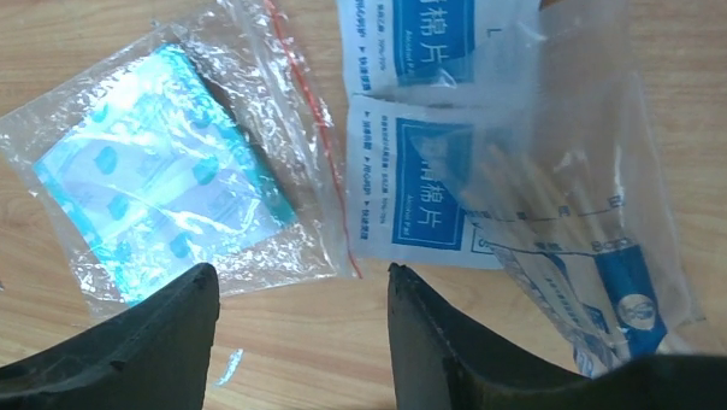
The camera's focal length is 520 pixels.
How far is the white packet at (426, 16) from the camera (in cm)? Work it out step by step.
Real size ~ 4.6 cm
Opposite edges: (340, 16), (531, 16)
Size in pixels = 531 - 340 = 191 px
Distance from the camera = focal length * real size / size in pixels = 520 * 4.6 / 191 = 12.5 cm
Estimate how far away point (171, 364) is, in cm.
10.5
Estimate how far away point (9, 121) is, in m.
0.193
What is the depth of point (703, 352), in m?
0.141
